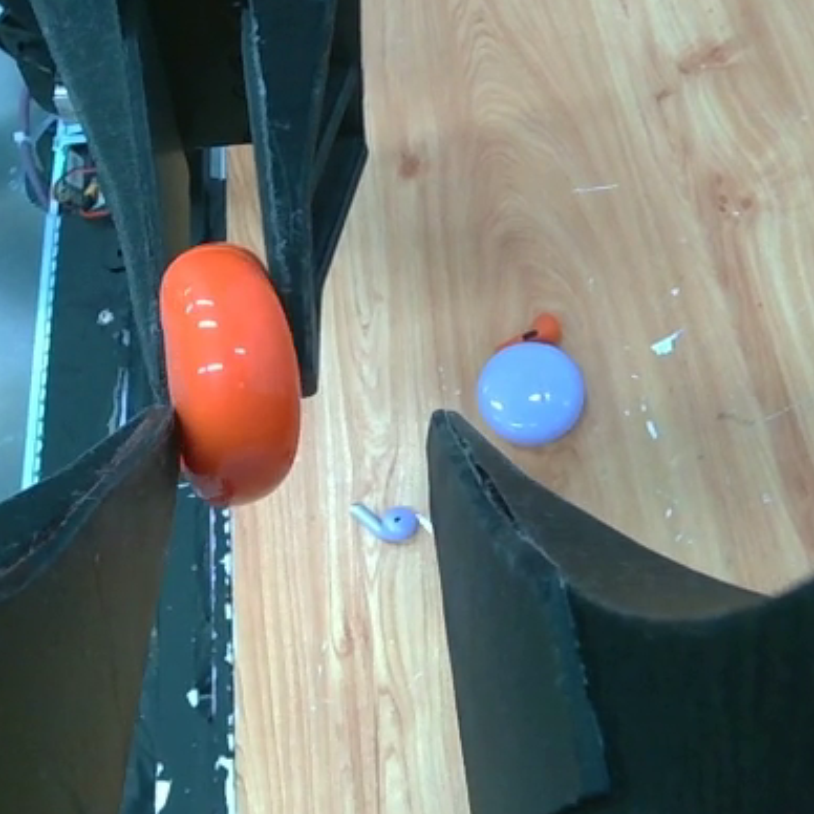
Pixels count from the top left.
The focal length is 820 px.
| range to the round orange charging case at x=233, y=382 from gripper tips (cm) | 2.0 |
